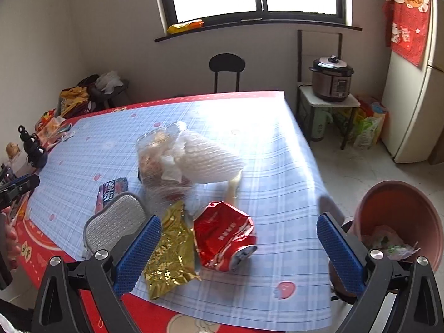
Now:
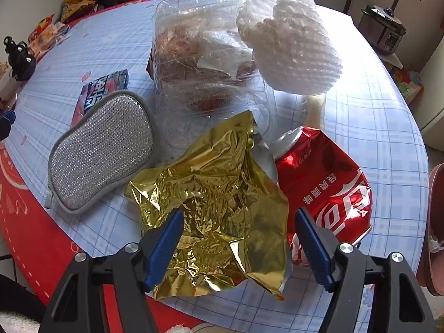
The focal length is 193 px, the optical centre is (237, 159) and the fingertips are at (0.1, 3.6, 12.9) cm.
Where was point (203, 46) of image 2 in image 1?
[163, 166]
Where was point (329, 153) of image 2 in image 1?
[229, 212]
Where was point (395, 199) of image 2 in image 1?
[288, 229]
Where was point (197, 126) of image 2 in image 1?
[167, 208]
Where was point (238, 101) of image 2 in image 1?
[185, 194]
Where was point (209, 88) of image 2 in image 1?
[169, 189]
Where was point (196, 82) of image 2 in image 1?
[162, 187]
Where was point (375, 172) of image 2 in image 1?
[274, 216]
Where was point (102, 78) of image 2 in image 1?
[111, 181]
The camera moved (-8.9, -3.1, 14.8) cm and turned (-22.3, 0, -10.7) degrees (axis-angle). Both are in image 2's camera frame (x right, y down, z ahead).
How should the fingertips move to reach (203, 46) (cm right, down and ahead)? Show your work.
Same point in image 1: (163, 166)
Lens distortion: too large to triangulate
Depth ≈ 14.8 cm
Right of the camera ≈ -3.0 cm
Down from the camera ≈ -10.0 cm
Offset = (right, down, depth) − fingertips = (-3.0, -10.0, 14.8) − (0.1, 3.6, 12.9) = (-3.1, -13.6, 1.9) cm
Between the fingers? no
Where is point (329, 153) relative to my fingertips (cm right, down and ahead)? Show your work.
Same point in image 1: (229, 212)
Lens distortion: too large to triangulate
Depth ≈ 13.9 cm
Right of the camera ≈ 7.2 cm
Down from the camera ≈ -0.5 cm
Offset = (right, down, depth) − fingertips = (7.2, -0.5, 13.9) − (0.1, 3.6, 12.9) = (7.1, -4.1, 1.0) cm
Between the fingers? no
